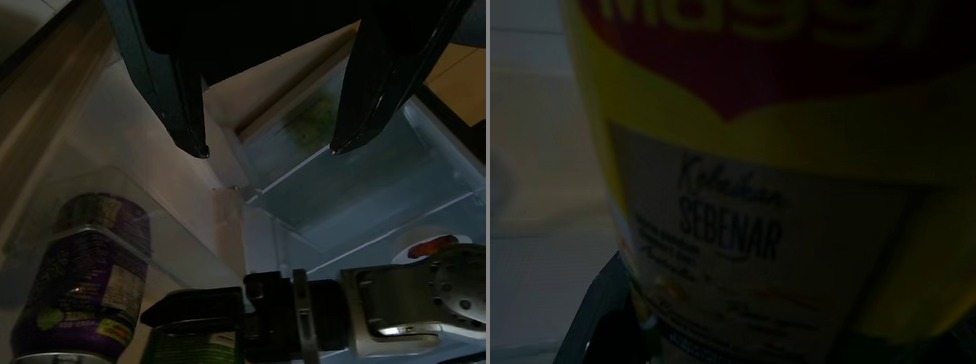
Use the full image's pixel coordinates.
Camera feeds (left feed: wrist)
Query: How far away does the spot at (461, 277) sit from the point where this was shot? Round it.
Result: 0.20 metres.
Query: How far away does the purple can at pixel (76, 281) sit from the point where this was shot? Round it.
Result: 0.16 metres.
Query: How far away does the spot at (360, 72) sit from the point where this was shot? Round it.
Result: 0.08 metres.
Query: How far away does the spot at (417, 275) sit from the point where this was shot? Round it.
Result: 0.21 metres.
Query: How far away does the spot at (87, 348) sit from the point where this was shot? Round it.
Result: 0.15 metres.
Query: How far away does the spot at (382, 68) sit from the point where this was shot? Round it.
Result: 0.07 metres.
